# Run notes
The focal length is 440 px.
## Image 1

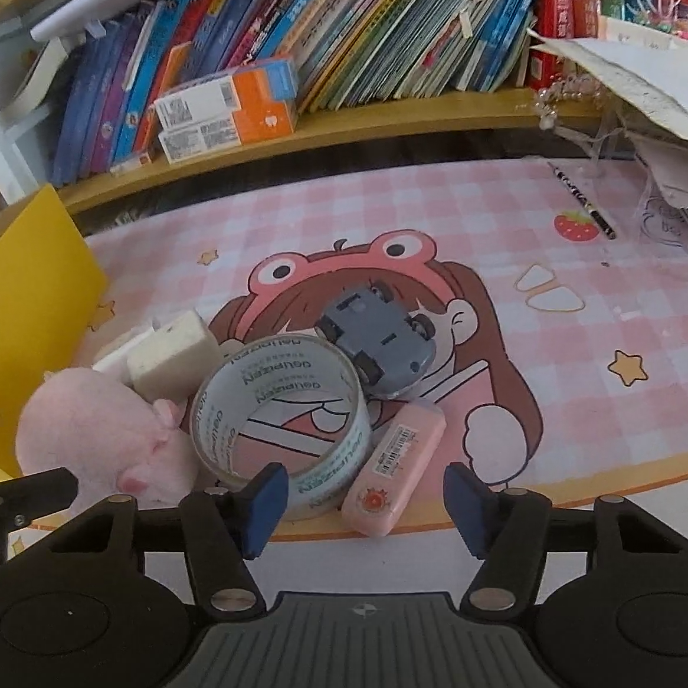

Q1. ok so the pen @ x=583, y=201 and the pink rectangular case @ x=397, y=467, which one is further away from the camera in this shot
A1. the pen

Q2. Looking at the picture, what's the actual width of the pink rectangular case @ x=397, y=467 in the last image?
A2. 2.5 centimeters

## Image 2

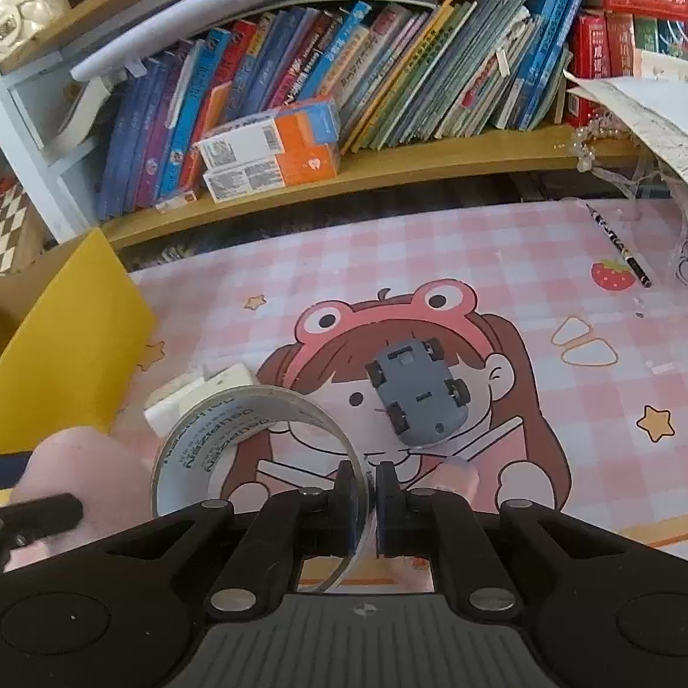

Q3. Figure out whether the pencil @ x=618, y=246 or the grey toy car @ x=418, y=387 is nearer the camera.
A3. the grey toy car

